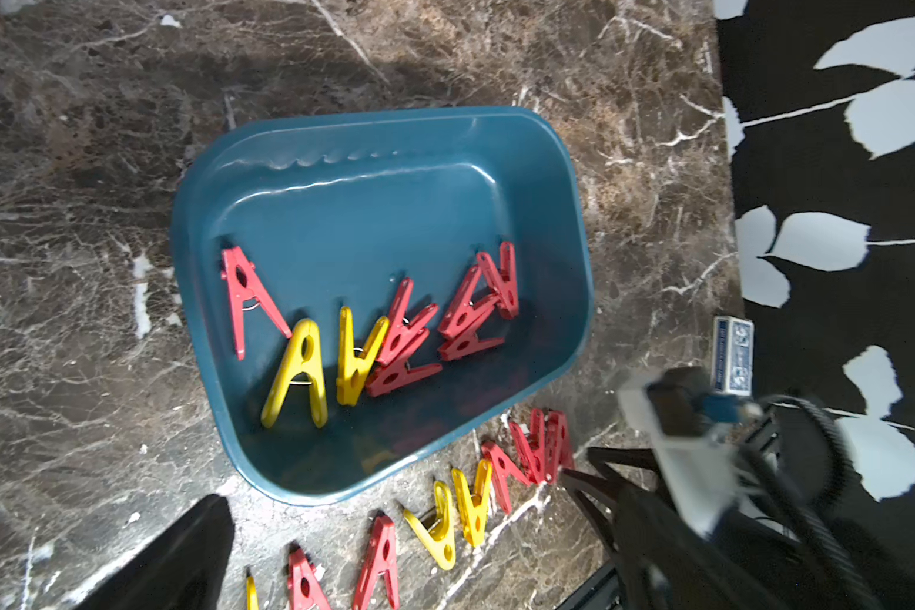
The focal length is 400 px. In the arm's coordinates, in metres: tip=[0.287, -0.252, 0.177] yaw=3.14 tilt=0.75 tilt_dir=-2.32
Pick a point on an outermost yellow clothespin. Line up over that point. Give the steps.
Outermost yellow clothespin: at (301, 359)
Spot straight below the gripper: (280, 397)
Error right in the picture ~ 0.012 m
Error up in the picture ~ 0.019 m
Picture right, in the arm's axes = (cos(yaw), sin(yaw)) = (cos(3.14), sin(3.14)) = (-1.000, 0.002)
Picture up, in the arm's axes = (-sin(yaw), cos(yaw)) = (-0.002, -1.000)
Move = error right * picture right + error up * picture up = 0.012 * (-1.000, 0.002) + 0.019 * (-0.002, -1.000) = (-0.012, -0.019) m
Goal = tip + move = (0.287, -0.252) + (-0.012, -0.019) = (0.275, -0.271) m
Distance to move = sqrt((-0.012)**2 + (-0.019)**2) = 0.022 m
Lined up before the move (within 0.02 m)? 0.022 >= 0.02, so no
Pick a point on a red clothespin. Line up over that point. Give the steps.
Red clothespin: at (238, 274)
Spot straight below the gripper: (280, 397)
Error right in the picture ~ -0.020 m
Error up in the picture ~ 0.064 m
Picture right, in the arm's axes = (cos(yaw), sin(yaw)) = (cos(3.14), sin(3.14)) = (-1.000, 0.002)
Picture up, in the arm's axes = (-sin(yaw), cos(yaw)) = (-0.002, -1.000)
Move = error right * picture right + error up * picture up = -0.020 * (-1.000, 0.002) + 0.064 * (-0.002, -1.000) = (0.020, -0.064) m
Goal = tip + move = (0.287, -0.252) + (0.020, -0.064) = (0.307, -0.316) m
Distance to move = sqrt(0.020**2 + (-0.064)**2) = 0.067 m
Lined up before the move (within 0.02 m)? 0.067 >= 0.02, so no
